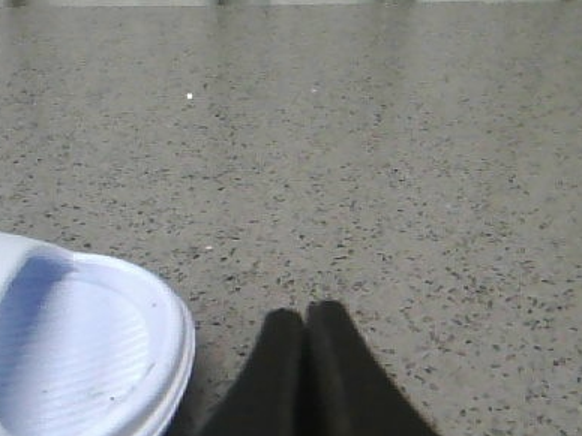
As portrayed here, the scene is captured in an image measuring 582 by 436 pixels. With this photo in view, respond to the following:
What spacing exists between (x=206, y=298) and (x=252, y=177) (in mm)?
91

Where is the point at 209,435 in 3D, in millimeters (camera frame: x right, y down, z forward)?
(-9, 23, 80)

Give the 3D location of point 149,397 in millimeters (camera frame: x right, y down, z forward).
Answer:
(-34, 44, 184)

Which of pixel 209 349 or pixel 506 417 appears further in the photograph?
pixel 209 349

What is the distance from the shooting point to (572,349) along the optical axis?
23.4 cm

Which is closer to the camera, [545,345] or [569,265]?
[545,345]

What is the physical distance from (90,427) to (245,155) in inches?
7.65

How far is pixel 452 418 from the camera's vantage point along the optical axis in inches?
8.26

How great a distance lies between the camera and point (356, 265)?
275mm

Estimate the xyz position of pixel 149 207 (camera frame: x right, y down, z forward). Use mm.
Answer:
(-60, -5, 314)

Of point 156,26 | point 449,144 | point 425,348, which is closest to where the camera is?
point 425,348

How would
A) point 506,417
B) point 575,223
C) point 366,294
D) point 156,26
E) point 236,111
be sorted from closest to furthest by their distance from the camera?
point 506,417, point 366,294, point 575,223, point 236,111, point 156,26

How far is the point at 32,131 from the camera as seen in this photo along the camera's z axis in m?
0.383

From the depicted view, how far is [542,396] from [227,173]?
176mm

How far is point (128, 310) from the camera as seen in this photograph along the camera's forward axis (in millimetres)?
222

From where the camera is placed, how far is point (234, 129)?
0.382 metres

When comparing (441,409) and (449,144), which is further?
(449,144)

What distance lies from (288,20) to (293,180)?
262mm

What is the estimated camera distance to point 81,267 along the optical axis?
238mm

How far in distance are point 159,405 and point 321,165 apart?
7.05 inches

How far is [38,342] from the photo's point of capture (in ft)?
0.691

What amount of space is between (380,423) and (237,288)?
185mm

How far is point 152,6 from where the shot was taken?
0.597 m
